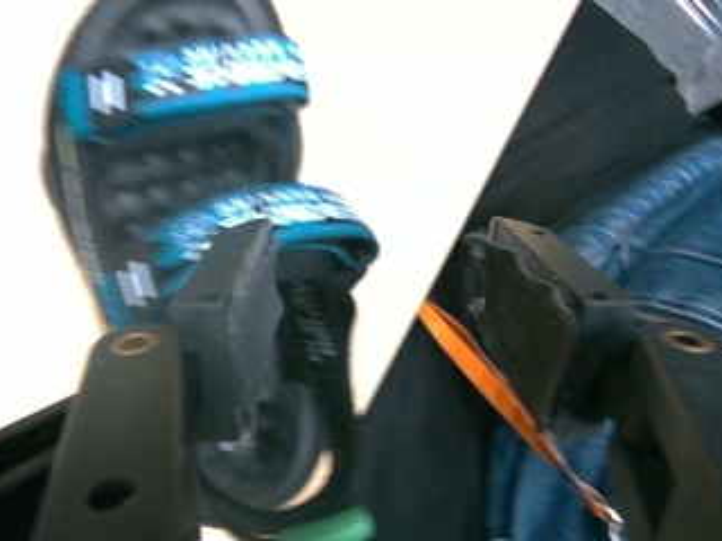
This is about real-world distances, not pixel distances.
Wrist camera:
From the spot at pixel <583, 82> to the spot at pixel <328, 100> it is 8.2 inches.
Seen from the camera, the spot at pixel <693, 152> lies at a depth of 12.4 inches.
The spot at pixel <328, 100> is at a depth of 7.8 inches.
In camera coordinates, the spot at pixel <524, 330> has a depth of 3.7 inches.
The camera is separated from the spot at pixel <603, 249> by 11.4 inches.
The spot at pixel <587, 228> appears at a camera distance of 11.8 inches.
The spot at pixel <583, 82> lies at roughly 12.6 inches from the camera.
